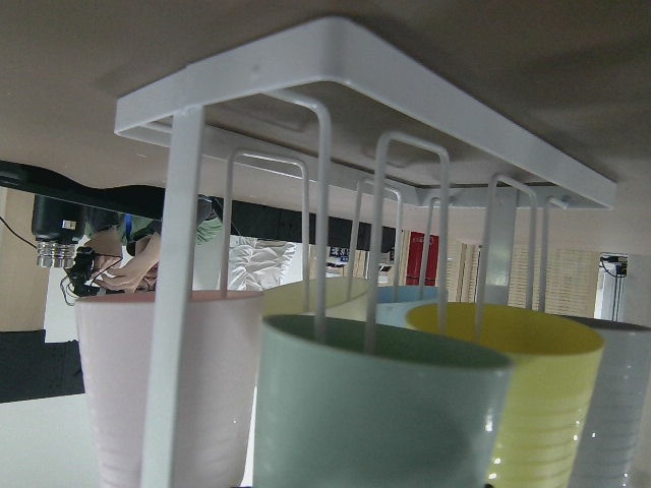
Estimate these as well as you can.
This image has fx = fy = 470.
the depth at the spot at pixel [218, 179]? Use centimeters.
43.0 centimeters or so.
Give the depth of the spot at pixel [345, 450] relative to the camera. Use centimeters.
Approximately 11.3 centimeters.
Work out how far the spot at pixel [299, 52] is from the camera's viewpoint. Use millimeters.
It's roughly 112 millimeters from the lens.
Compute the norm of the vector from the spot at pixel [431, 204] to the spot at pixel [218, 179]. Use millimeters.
It's about 196 millimeters.
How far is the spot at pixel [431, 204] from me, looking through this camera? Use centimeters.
I'd say 34.8 centimeters.
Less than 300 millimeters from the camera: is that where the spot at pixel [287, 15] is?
yes
